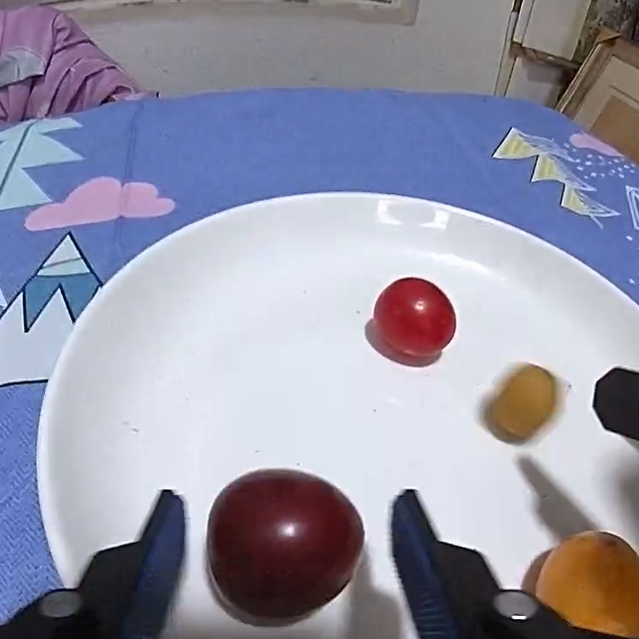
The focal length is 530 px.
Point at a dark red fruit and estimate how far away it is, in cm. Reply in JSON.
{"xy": [287, 535], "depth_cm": 12.0}
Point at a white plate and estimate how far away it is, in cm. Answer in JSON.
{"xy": [225, 356], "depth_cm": 20.4}
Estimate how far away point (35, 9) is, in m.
0.675
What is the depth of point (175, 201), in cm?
28.8
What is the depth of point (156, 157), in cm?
31.9
